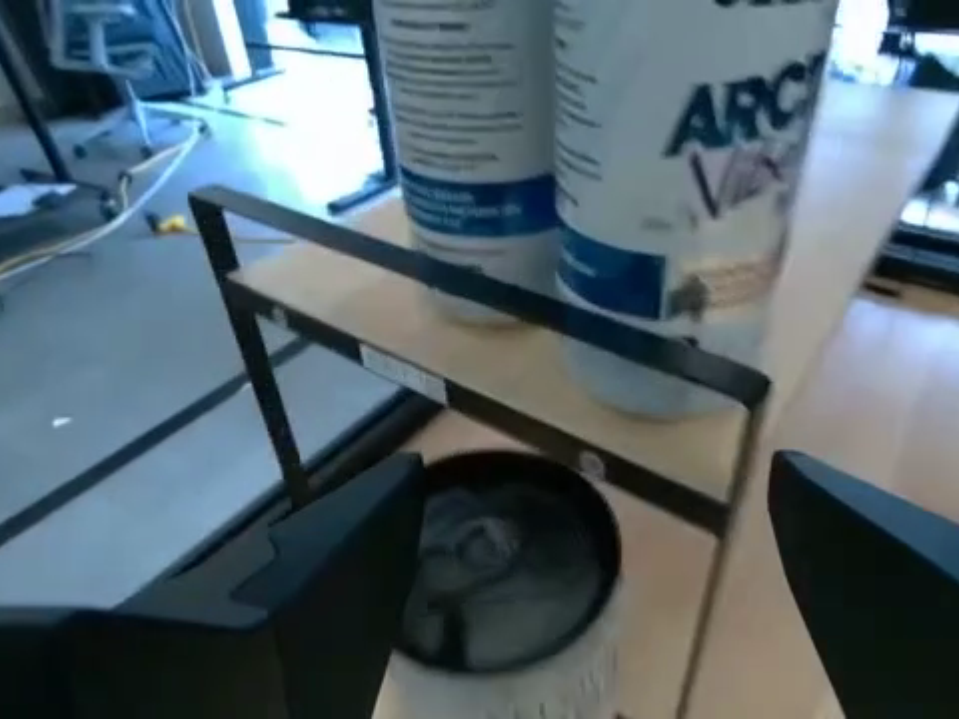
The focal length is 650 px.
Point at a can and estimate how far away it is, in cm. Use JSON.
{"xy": [686, 76], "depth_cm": 12.3}
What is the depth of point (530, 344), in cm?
20.7
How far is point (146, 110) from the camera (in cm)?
337.0
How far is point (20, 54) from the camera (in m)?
2.812
